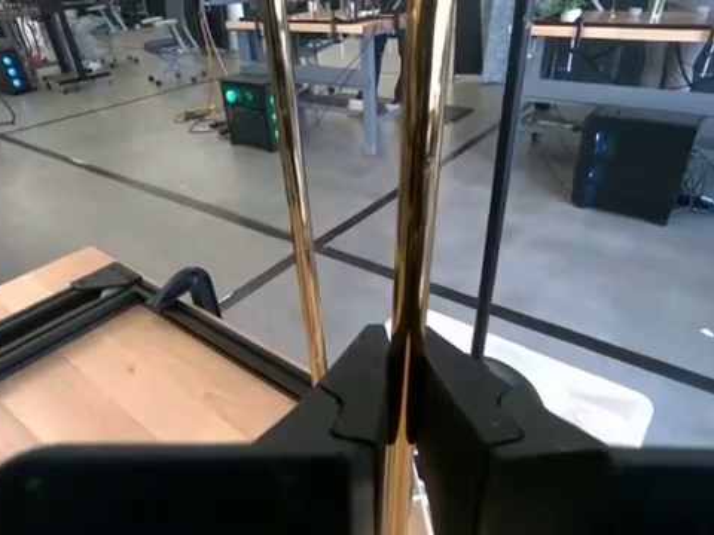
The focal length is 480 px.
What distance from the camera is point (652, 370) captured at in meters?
1.533

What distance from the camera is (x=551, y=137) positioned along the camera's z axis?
3189 mm

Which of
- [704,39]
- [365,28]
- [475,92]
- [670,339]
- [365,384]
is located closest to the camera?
[365,384]

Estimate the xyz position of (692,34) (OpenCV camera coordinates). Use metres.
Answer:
(1.434, -0.995, 2.037)

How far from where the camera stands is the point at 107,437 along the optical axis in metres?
0.412

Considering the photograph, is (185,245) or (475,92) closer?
(185,245)

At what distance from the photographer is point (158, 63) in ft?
18.707

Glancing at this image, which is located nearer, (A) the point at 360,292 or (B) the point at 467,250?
(A) the point at 360,292

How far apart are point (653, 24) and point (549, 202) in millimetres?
913

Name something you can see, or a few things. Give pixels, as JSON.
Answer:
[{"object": "gold stem", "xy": [414, 177]}]

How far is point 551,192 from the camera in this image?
8.765 feet

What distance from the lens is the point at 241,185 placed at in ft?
9.977

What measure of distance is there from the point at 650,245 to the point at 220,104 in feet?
12.036

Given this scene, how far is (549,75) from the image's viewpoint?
271.9 centimetres

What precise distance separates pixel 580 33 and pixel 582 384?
2.595 meters

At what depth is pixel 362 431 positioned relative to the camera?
2.43 inches

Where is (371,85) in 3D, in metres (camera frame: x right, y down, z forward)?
(0.097, -1.251, 3.302)

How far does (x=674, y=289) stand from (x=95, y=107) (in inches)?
206.53
